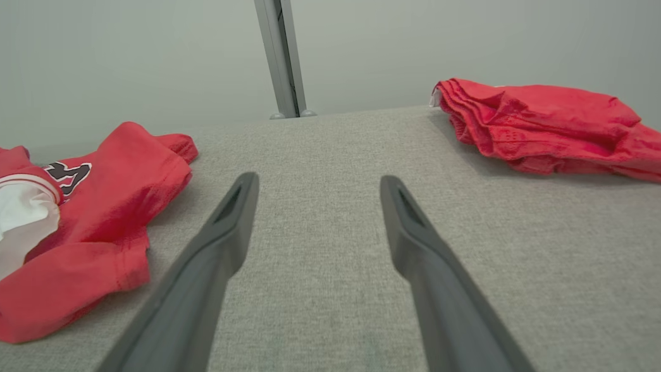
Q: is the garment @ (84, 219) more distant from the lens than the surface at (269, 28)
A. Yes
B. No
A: B.
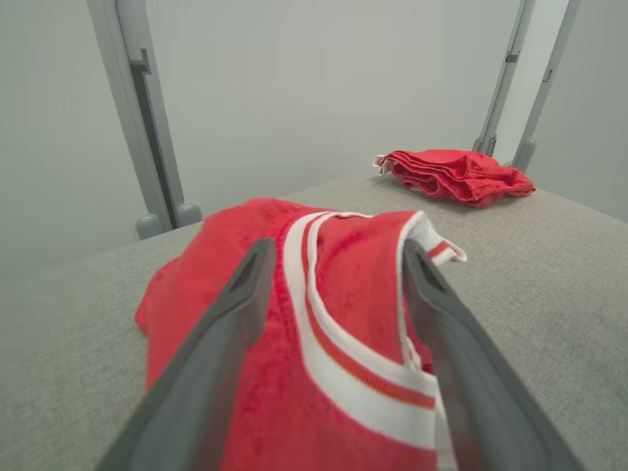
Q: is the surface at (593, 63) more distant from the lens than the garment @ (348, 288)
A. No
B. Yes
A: B.
